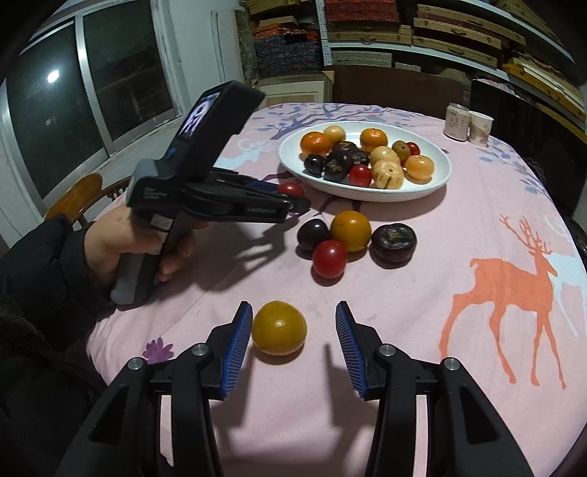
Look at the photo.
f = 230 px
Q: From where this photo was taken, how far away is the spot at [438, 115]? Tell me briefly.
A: Approximately 964 mm.
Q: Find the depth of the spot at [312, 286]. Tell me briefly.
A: Close to 187 mm.
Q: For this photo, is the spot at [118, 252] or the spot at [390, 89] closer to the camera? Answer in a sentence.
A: Pretty sure it's the spot at [118, 252].
